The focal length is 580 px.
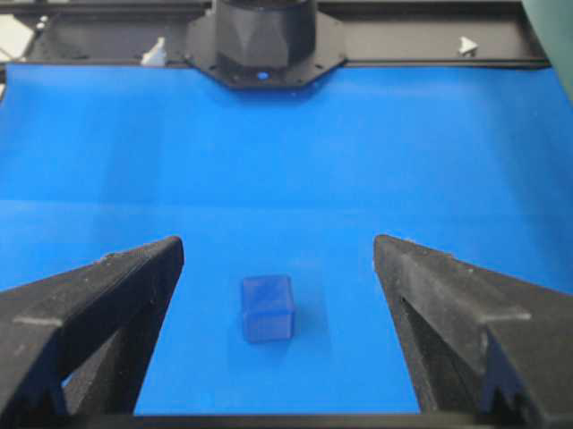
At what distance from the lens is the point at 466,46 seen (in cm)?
71.3

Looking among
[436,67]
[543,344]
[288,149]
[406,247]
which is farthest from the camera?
[436,67]

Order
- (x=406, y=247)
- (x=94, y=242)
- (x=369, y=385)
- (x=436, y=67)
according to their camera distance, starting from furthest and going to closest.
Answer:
(x=436, y=67)
(x=94, y=242)
(x=369, y=385)
(x=406, y=247)

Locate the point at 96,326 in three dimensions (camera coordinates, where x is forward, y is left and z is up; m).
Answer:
(0.101, 0.032, -0.018)

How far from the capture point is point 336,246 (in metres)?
0.519

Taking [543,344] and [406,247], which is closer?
[543,344]

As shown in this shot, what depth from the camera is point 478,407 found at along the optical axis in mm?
111

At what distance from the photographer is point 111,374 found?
4.78 inches

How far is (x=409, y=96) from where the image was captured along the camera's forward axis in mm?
657

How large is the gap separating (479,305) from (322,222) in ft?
1.430

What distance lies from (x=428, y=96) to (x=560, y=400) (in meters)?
0.619

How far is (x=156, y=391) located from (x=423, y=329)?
12.99 inches

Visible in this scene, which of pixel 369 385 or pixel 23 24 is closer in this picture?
pixel 369 385

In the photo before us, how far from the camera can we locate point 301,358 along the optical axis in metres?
0.444

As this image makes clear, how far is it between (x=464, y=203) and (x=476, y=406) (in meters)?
0.466

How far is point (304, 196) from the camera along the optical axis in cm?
55.7

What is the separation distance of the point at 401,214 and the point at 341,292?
109 mm

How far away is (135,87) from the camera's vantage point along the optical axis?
0.655m

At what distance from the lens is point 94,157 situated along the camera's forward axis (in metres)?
0.579

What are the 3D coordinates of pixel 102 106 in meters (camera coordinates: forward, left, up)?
(0.630, 0.195, 0.125)

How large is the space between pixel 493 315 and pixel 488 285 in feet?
0.050

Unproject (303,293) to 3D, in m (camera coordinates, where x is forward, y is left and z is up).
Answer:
(0.484, -0.018, -0.060)

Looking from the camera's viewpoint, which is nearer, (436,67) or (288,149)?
(288,149)
